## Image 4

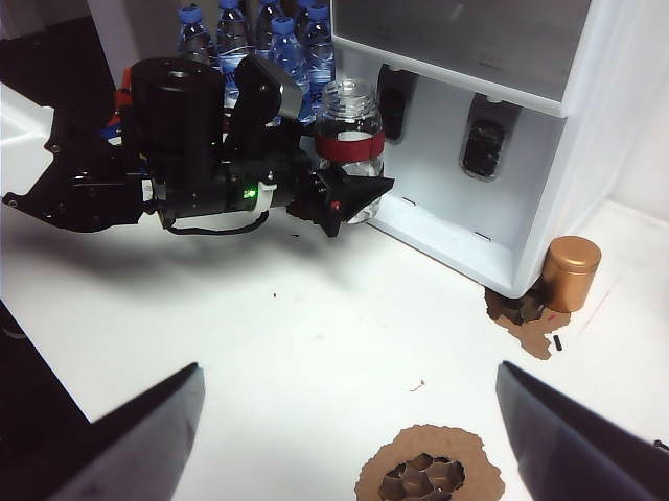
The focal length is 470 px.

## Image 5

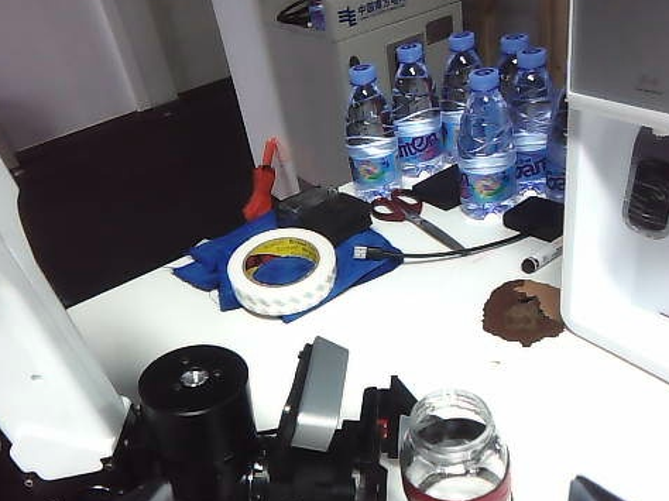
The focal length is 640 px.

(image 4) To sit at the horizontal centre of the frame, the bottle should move right.
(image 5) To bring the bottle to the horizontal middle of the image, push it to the left.
